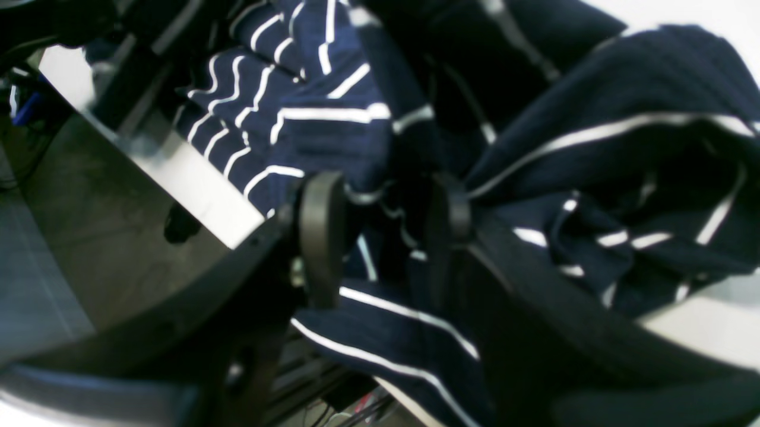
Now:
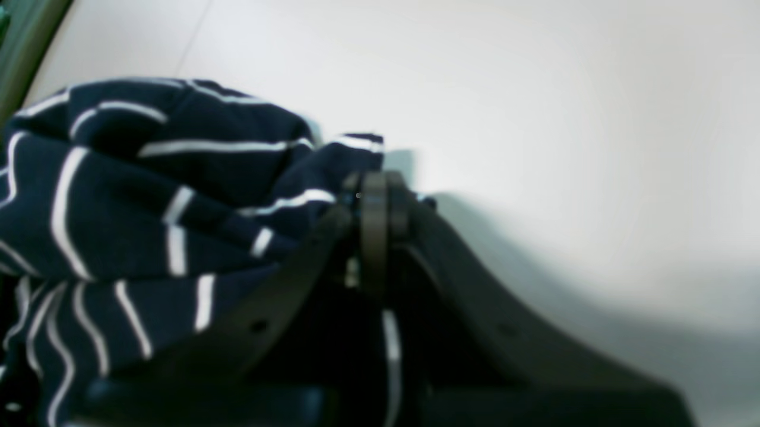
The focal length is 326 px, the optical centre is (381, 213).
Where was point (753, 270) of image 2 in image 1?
out of view
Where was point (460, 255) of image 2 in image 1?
on the gripper
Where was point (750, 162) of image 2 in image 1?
out of view
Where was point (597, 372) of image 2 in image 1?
on the gripper
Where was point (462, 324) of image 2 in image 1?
on the gripper
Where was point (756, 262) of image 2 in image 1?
out of view
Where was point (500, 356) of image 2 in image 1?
on the gripper
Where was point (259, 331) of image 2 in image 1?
on the gripper
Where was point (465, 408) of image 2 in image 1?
on the gripper
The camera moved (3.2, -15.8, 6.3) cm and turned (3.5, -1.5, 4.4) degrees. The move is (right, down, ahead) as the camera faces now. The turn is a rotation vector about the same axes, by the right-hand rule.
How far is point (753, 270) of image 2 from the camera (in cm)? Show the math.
In image 1: out of view, so can't triangulate
Depth by eye ~ 8.8 cm
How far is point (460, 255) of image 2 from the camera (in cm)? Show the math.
In image 1: it moves with the camera, so can't triangulate
Depth by eye ~ 7.7 cm
